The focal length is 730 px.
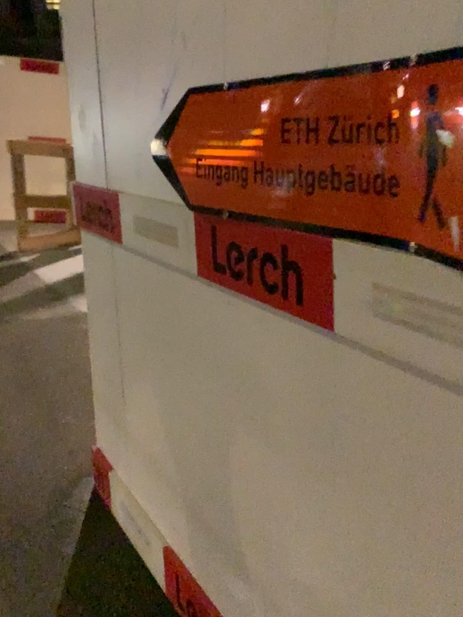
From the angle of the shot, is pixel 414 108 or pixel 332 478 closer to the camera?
pixel 414 108

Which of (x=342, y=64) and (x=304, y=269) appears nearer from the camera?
(x=342, y=64)

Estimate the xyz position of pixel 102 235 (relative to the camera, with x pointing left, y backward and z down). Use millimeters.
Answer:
(382, -2161, -217)

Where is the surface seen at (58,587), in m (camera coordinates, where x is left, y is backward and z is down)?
(0.50, -2.16, 0.80)

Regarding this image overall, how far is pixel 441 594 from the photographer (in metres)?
1.05

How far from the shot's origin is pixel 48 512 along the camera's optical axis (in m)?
2.54

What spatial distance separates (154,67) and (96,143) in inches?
17.4

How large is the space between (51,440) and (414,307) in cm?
242

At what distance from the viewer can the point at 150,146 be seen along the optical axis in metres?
1.63

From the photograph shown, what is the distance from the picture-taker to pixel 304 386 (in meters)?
1.28

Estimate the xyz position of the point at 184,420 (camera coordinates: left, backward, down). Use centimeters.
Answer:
(11, -182, 27)

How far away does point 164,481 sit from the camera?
2.01 m

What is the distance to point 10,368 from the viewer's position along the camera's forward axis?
3.93 metres

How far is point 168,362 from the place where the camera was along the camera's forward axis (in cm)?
187

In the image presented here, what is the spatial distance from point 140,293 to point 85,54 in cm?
71

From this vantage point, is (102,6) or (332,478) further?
(102,6)

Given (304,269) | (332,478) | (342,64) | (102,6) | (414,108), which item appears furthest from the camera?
(102,6)

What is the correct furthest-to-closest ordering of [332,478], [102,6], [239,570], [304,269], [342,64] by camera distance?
[102,6] > [239,570] > [332,478] > [304,269] > [342,64]

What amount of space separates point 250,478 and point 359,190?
0.73 m

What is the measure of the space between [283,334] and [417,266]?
42 centimetres

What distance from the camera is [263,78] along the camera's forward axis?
1227 millimetres

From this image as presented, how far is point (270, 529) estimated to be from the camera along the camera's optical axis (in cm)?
149

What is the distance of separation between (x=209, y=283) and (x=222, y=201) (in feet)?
0.72
